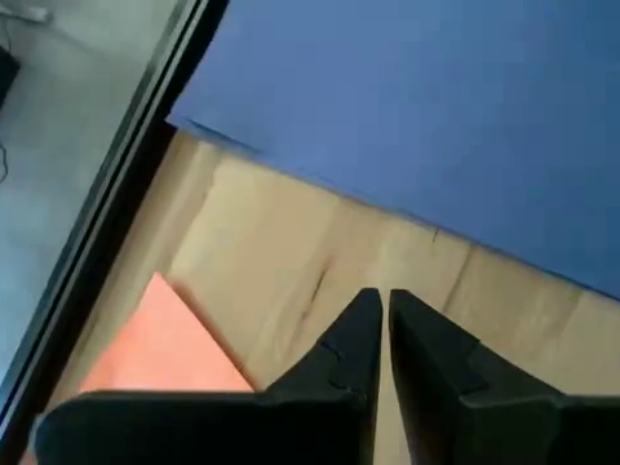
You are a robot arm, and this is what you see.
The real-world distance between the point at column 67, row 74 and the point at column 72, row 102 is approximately 21.9 cm.
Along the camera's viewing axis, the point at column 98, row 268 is 31.7 cm out.
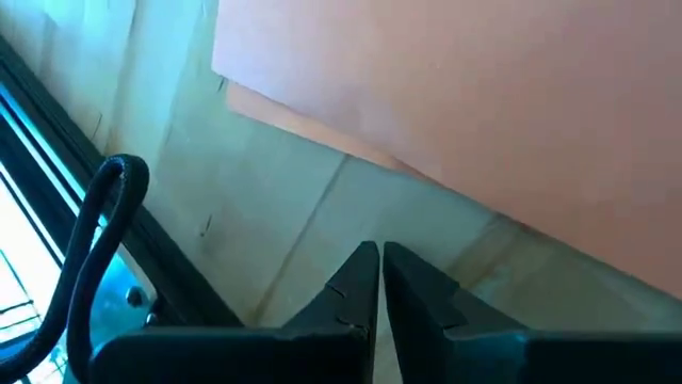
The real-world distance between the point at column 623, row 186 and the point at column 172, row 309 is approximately 17.1 cm.
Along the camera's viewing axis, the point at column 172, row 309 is 15.5 cm out.
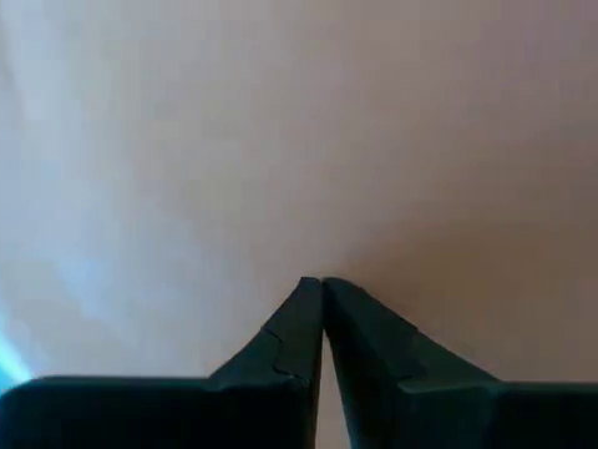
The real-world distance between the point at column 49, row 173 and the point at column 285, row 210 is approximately 9.5 cm.
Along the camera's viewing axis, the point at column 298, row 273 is 11.3 cm out.
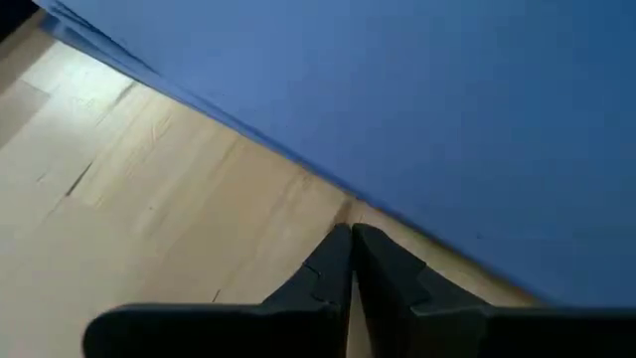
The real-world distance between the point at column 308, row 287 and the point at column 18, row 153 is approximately 13.8 cm.
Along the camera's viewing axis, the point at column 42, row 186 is 12.0 cm out.
